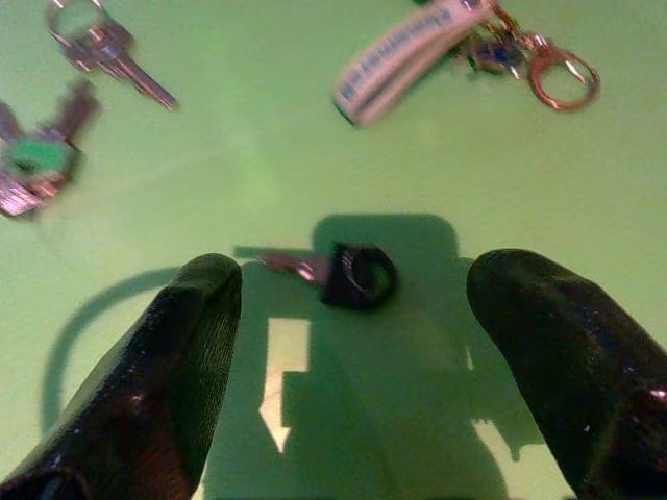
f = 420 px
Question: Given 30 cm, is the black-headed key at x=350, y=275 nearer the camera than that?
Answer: Yes.

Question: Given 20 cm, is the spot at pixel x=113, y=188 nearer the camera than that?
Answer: Yes.

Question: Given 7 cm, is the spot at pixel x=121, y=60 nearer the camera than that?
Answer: No.

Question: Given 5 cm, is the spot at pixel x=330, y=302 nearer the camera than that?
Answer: No.

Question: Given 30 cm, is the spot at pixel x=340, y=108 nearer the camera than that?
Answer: Yes.

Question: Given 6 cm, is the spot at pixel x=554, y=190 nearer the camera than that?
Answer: No.

